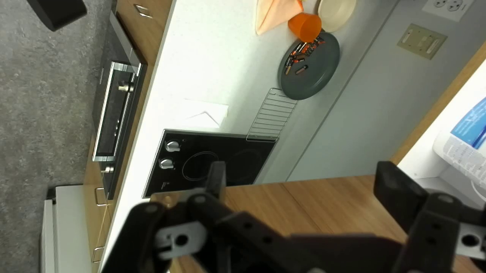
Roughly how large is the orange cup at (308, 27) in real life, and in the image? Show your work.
Real size ≈ 8.2 cm
Edge pixels: (297, 15), (317, 37)
Size in the image = √((317 - 297)² + (37 - 15)²) = 30 px
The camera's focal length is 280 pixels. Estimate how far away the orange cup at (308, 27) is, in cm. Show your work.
Distance = focal length · real size / size in the image = 280 · 8.2 / 30 = 76.5 cm
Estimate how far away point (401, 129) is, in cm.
82.2
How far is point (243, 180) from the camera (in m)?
1.147
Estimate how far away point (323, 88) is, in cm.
99.2
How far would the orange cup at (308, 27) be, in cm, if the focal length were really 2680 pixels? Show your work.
Distance = focal length · real size / size in the image = 2680 · 8.2 / 30 = 732.5 cm
